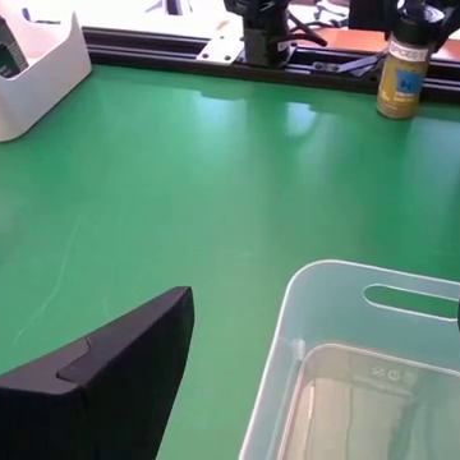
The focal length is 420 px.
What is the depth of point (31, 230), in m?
0.37
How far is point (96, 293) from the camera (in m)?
0.32
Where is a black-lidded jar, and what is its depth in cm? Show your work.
Location: (415, 31)
Edges: (387, 55), (426, 66)
Span in the image = √((426 − 387)² + (66 − 55)²) = 41 px
Actual span ≈ 4.0 cm
Depth = focal length × actual span ÷ span in the image = 420 × 4.0 ÷ 41 = 41.0 cm
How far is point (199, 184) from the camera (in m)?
0.40
